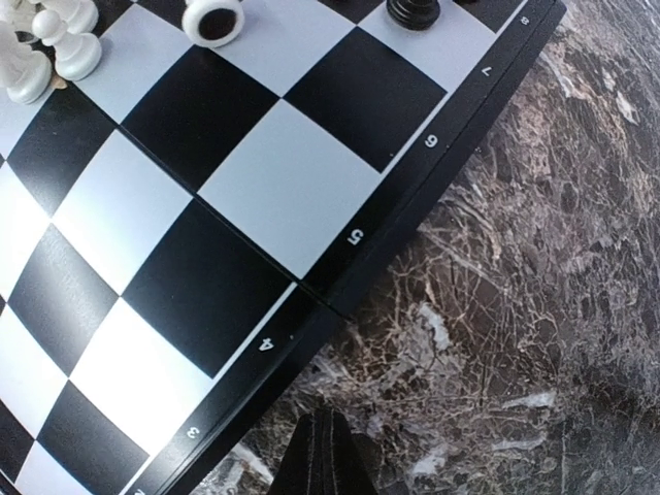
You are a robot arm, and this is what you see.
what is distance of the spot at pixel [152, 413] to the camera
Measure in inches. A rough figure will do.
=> 3 inches.
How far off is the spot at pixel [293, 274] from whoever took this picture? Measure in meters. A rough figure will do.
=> 0.08 meters.
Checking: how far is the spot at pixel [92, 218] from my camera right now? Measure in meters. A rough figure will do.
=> 0.08 meters.
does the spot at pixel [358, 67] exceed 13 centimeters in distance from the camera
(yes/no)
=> No.
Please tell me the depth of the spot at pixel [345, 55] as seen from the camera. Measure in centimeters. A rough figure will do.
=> 8 centimeters.
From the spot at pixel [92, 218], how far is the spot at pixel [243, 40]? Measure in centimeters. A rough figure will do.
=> 6 centimeters.
